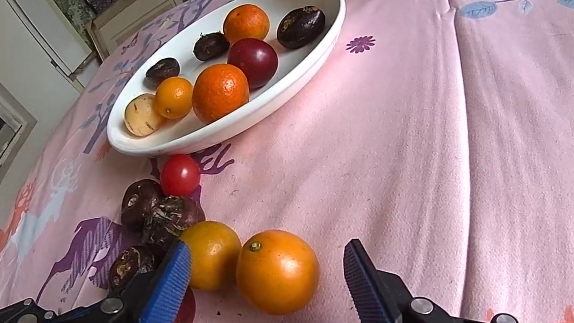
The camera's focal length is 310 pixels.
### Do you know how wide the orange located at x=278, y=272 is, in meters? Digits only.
0.035

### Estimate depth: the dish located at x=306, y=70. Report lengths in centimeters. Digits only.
18.5

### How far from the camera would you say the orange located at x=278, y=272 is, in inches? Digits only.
4.5

